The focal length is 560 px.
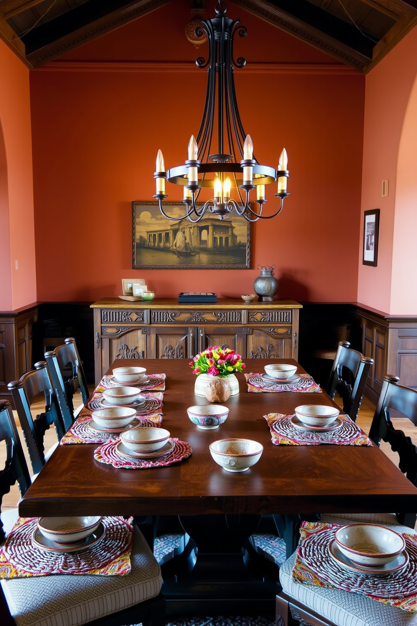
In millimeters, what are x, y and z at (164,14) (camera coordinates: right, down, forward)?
(-439, -3006, 5645)

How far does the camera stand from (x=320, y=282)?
19.7 feet

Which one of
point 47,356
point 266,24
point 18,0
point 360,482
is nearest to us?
point 360,482

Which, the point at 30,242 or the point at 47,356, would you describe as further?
the point at 30,242

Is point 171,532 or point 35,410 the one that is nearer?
point 171,532

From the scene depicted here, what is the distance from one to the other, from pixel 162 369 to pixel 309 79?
3.85 metres

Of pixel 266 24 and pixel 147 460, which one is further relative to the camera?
pixel 266 24

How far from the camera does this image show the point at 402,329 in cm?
490

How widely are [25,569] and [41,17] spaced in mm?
5071

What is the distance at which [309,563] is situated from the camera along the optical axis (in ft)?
5.59

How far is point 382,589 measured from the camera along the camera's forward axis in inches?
61.1

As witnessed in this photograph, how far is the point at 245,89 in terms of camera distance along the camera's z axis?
5758 millimetres

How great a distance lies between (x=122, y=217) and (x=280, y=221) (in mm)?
1654

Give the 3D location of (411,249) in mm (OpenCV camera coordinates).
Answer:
(1799, -561, 4961)

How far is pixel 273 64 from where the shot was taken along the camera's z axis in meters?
5.70

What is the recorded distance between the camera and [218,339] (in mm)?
5422

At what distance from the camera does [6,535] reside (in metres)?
1.93

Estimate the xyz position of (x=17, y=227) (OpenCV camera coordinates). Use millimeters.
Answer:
(-1795, -801, 5266)

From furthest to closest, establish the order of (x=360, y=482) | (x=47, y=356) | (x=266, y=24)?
1. (x=266, y=24)
2. (x=47, y=356)
3. (x=360, y=482)

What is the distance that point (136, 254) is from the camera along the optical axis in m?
5.89

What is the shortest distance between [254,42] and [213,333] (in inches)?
118

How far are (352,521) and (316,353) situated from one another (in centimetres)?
351

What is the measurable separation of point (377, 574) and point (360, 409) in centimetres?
388
